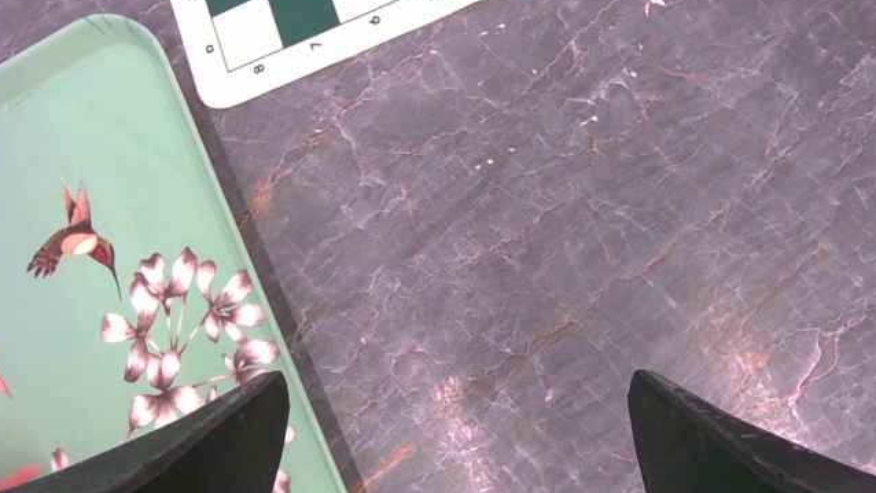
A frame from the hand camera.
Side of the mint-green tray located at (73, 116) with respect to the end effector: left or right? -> left
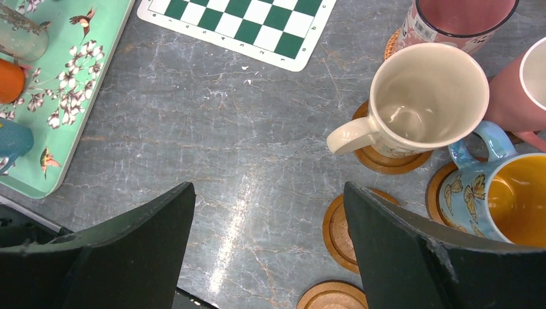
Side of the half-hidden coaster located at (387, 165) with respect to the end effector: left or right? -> right
